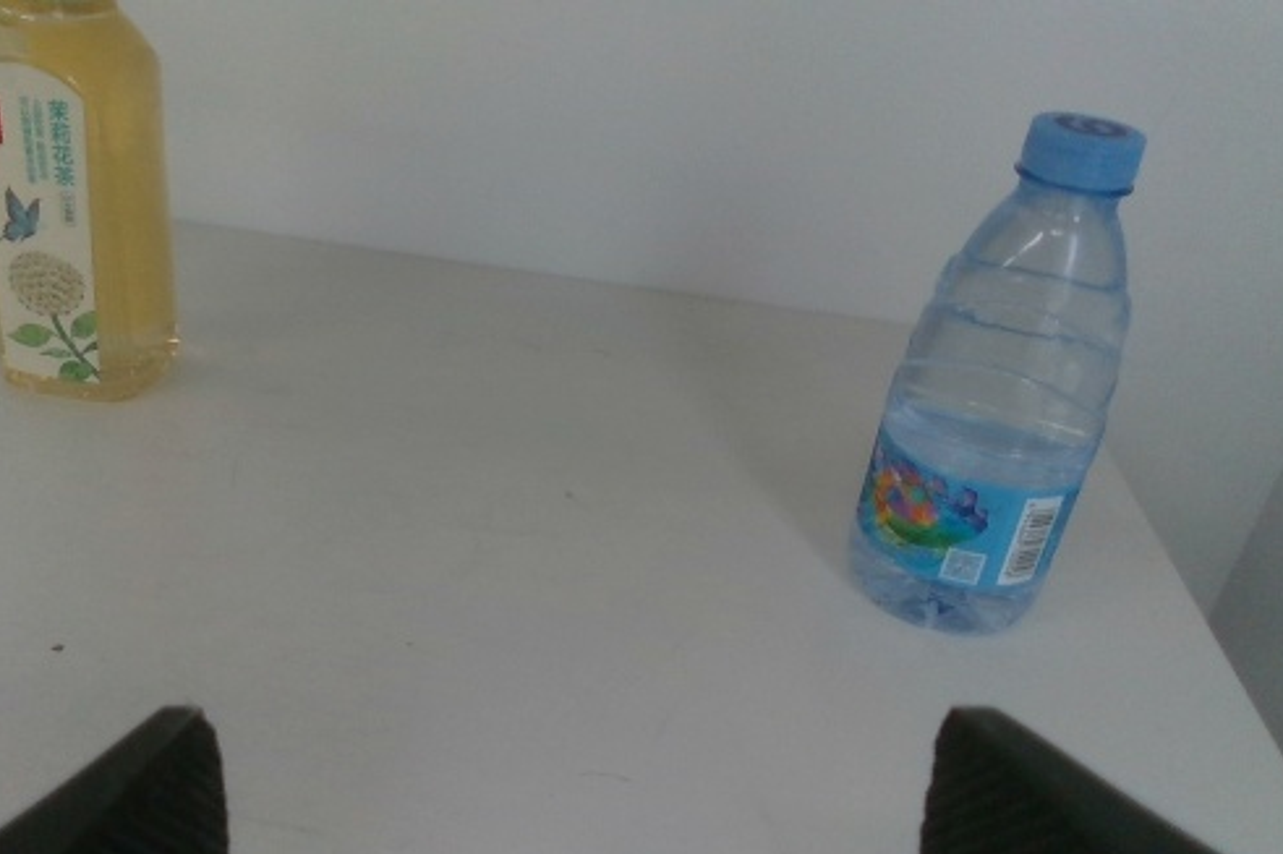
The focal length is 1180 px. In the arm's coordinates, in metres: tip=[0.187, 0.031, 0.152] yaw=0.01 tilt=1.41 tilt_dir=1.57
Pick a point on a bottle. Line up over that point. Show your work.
Bottle: at (1004, 379)
Where the gripper would land: below the image
Offset right in the image ≈ 0.143 m
Offset up in the image ≈ 0.238 m
Image right, in the arm's axes = (cos(yaw), sin(yaw)) = (cos(0.01), sin(0.01)) = (1.000, 0.010)
Image up, in the arm's axes = (-sin(yaw), cos(yaw)) = (-0.010, 1.000)
Move = offset right * image right + offset up * image up = 0.143 * (1.000, 0.010) + 0.238 * (-0.010, 1.000) = (0.141, 0.239) m
Target = tip + move = (0.187, 0.031) + (0.141, 0.239) = (0.328, 0.270) m
Length of the move = sqrt(0.141^2 + 0.239^2) = 0.277 m
Lined up before moving (within 0.02 m)? 0.277 >= 0.02, so no
